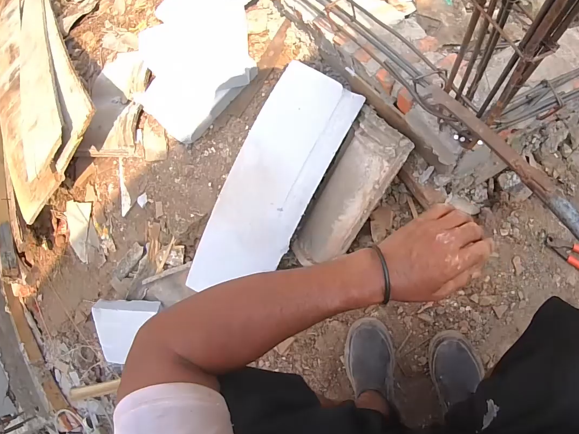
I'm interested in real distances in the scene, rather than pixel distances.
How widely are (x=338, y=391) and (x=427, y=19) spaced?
2.923 feet

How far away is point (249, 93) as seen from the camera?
0.835 metres

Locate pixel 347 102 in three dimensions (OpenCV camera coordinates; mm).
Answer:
(120, -259, 713)

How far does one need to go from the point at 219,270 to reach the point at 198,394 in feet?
1.818

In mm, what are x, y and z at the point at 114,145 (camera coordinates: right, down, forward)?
(-543, -214, 890)

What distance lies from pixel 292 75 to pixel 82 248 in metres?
0.863

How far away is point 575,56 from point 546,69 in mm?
113

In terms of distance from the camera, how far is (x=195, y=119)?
0.776 meters

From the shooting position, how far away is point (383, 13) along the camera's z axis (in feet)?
2.024

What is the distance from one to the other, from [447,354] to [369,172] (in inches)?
16.46

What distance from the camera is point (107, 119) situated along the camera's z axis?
0.861 metres

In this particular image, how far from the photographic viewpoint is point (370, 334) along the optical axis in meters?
0.599

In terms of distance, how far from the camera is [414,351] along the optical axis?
24.30 inches

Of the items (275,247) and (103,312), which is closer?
(275,247)

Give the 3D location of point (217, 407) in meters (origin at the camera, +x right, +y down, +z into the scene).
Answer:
(-0.066, 0.144, 0.227)

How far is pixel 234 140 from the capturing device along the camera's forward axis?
0.833 meters

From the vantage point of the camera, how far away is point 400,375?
24.05 inches

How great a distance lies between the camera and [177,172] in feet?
2.861

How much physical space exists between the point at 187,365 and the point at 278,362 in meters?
0.535
